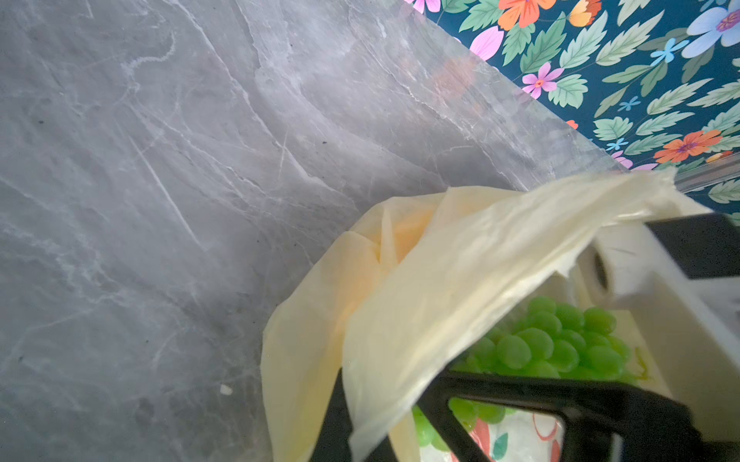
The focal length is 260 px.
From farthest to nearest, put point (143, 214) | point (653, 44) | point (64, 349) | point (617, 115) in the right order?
1. point (617, 115)
2. point (653, 44)
3. point (143, 214)
4. point (64, 349)

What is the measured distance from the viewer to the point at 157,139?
0.468 feet

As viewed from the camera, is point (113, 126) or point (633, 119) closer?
point (113, 126)

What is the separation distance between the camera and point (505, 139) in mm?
327

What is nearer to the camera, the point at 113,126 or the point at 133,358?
the point at 133,358

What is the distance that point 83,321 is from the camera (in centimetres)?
10.7

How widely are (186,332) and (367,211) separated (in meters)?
0.12

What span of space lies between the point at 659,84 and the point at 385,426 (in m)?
0.65

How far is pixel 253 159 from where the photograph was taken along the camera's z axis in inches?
6.44

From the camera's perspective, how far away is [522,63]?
40.7 cm

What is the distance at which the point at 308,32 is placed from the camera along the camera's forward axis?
0.22 m

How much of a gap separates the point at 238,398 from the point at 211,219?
8.6 centimetres

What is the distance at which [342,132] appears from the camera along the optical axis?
0.20 meters

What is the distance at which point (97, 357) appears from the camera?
10.6cm

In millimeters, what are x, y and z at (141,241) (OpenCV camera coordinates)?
(-105, 4, 125)

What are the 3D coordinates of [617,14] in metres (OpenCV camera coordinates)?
(0.343, -0.270, 0.343)

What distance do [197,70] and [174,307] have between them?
0.456ft

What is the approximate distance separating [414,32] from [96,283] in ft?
1.19

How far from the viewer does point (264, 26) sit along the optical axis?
0.666 ft

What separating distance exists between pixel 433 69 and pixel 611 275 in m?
0.27

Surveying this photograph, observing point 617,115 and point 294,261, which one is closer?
point 294,261

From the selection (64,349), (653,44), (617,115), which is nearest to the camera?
(64,349)

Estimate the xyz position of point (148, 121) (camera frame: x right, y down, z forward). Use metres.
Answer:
(-0.117, -0.057, 0.143)
